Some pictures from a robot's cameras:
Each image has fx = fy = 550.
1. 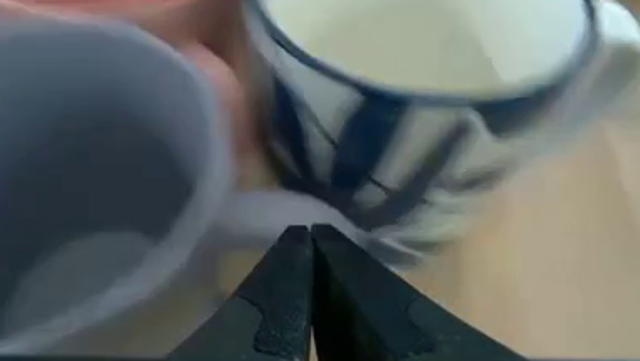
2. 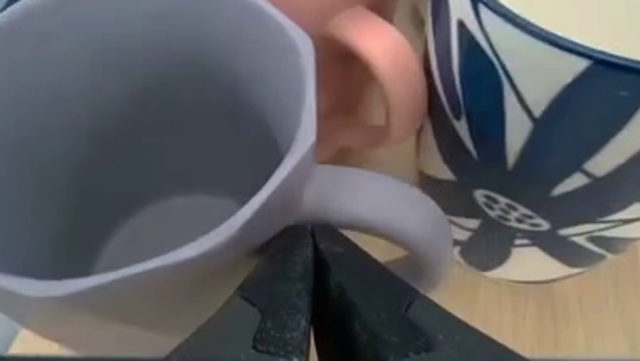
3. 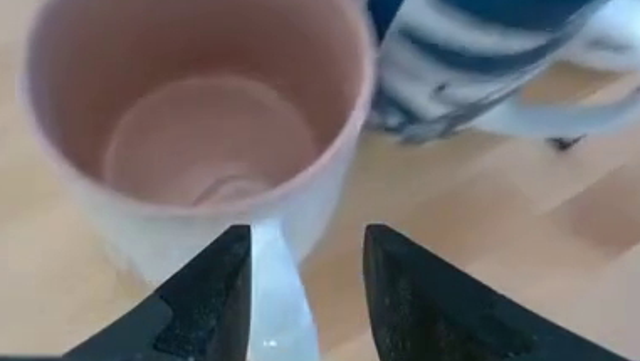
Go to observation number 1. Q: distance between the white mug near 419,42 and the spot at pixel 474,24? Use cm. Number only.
1.6
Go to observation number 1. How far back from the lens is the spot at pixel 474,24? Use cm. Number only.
16.0
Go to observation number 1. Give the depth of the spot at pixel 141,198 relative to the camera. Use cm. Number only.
16.3
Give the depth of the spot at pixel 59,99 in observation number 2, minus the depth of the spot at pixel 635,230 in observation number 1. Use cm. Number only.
-27.6
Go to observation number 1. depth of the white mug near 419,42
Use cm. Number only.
16.5
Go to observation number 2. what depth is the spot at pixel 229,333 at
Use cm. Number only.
6.4
